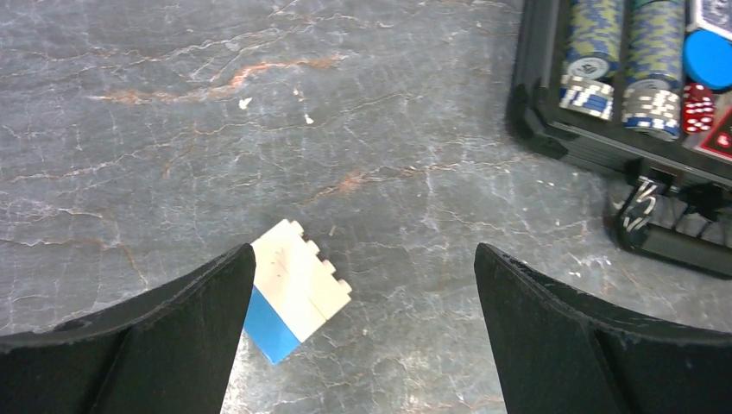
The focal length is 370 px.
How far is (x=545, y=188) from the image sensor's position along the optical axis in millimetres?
305

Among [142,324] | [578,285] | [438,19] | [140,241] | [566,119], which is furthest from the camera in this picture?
[438,19]

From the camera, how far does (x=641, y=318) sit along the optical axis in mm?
81

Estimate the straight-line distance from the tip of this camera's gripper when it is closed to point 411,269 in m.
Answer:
0.126

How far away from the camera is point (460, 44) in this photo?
1.055ft

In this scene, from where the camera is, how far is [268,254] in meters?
0.221

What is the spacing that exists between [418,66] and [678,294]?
28.8 cm

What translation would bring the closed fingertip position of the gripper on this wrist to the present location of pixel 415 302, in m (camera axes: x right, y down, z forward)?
(0.033, 0.048, 0.115)

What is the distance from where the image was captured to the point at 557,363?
0.282ft

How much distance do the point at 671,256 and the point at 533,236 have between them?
0.364 feet

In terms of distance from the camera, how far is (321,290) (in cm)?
22.3

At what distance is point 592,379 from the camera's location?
0.238 feet

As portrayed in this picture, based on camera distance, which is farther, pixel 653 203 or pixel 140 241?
pixel 653 203

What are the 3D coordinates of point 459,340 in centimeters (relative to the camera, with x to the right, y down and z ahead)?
(6.2, 9.4, 26.4)

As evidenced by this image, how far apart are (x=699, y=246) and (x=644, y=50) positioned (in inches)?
6.29

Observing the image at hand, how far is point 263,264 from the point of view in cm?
21.9

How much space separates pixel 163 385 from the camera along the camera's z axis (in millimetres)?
82

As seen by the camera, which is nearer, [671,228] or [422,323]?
[422,323]

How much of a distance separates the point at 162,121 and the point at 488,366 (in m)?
0.287

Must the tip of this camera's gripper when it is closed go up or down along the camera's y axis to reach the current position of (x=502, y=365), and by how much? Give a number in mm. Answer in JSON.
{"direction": "down", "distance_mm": 32}

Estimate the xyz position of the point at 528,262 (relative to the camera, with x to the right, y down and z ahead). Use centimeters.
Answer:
(12.1, 4.2, 28.8)

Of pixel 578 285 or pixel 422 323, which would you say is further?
pixel 578 285

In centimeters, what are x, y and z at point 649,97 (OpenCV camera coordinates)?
(19.9, -8.0, 26.5)

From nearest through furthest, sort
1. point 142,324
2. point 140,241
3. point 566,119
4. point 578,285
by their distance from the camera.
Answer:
point 142,324, point 140,241, point 566,119, point 578,285

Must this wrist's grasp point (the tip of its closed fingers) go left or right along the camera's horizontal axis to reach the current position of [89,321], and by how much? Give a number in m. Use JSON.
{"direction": "left", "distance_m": 0.059}

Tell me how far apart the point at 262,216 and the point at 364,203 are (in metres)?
0.072

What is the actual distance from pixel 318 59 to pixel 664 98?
0.835ft
